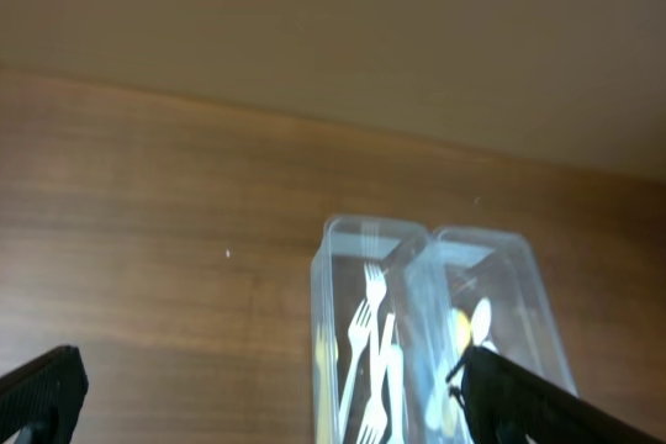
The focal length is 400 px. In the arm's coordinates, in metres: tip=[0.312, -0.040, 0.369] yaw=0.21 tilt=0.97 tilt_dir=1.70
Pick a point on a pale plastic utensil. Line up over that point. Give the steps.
Pale plastic utensil: at (361, 320)
Going straight down, the gripper lands at: (230, 427)
Offset right in the image ~ 0.162 m
Offset up in the image ~ 0.126 m
Image right, in the arm's axes = (cos(yaw), sin(yaw)) = (cos(0.21), sin(0.21)) = (0.978, 0.208)
Image up, in the arm's axes = (-sin(yaw), cos(yaw)) = (-0.208, 0.978)
Move = offset right * image right + offset up * image up = 0.162 * (0.978, 0.208) + 0.126 * (-0.208, 0.978) = (0.132, 0.157) m
New position = tip + move = (0.312, -0.040) + (0.132, 0.157) = (0.444, 0.117) m
Distance to move = sqrt(0.132**2 + 0.157**2) = 0.205 m
Lined up already (within 0.02 m)? 0.205 >= 0.02, so no
